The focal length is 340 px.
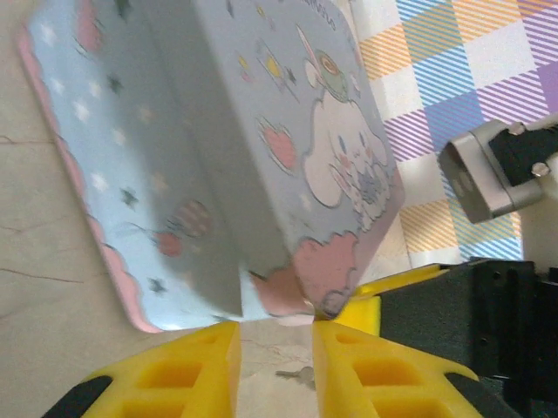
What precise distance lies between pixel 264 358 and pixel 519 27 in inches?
26.84

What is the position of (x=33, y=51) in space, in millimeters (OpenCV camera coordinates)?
(-80, -53, 113)

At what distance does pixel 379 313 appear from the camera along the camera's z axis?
134 mm

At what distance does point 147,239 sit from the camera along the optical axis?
108 mm

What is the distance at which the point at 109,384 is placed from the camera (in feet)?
0.20

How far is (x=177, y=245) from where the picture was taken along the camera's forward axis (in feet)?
0.34

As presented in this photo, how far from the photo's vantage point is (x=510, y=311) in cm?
12.7

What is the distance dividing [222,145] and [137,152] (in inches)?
1.32

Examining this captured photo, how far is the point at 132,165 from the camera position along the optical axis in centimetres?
10.4

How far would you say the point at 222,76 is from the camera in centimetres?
8.2

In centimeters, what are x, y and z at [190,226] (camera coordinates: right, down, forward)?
(-2.4, 0.5, 9.9)

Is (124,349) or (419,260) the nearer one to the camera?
(124,349)

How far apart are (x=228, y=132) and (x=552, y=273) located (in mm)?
133

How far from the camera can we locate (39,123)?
117mm

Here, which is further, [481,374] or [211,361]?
[481,374]

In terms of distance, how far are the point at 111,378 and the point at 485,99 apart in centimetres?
69.9

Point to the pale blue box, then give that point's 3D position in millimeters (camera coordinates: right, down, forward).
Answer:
(288, 148), at (4, -17, 97)

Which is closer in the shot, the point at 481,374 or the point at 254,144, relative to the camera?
the point at 254,144
